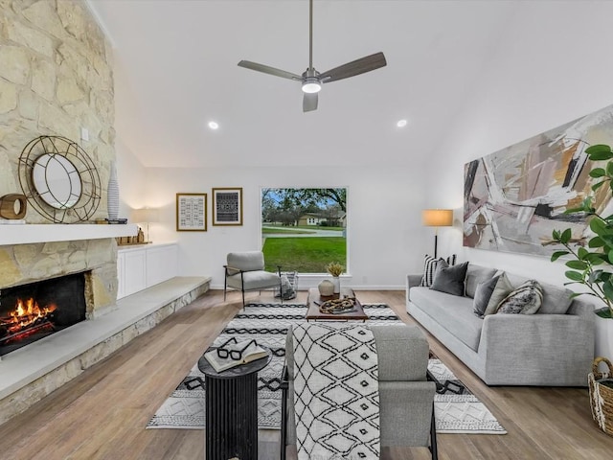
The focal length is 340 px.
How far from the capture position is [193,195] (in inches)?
269

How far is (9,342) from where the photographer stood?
2918mm

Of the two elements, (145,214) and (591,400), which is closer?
(591,400)

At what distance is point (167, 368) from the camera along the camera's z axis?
319 centimetres

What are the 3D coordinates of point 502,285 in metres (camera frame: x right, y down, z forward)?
(1.90, 0.53, 3.32)

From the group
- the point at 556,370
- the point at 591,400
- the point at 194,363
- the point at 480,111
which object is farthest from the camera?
the point at 480,111

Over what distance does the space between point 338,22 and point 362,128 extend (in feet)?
6.47

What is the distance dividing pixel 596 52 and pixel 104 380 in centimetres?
498

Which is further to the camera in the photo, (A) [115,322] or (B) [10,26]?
(A) [115,322]

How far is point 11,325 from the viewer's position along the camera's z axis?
2963 mm

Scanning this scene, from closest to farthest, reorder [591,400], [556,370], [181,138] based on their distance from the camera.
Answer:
1. [591,400]
2. [556,370]
3. [181,138]

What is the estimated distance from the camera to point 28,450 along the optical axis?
6.66 ft

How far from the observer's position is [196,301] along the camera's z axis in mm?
5871

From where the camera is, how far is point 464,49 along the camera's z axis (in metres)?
4.41

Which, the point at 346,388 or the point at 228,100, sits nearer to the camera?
the point at 346,388

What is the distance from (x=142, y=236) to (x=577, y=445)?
251 inches

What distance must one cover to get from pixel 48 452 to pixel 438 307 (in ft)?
11.7

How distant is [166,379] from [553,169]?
4050 millimetres

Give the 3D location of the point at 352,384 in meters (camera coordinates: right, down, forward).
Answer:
(0.22, 0.73, 1.62)

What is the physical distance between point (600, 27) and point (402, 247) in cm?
445

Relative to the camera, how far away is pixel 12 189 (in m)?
2.81

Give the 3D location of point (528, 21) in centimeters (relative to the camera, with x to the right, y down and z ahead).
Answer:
(238, -224, 368)

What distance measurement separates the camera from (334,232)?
6.98 meters
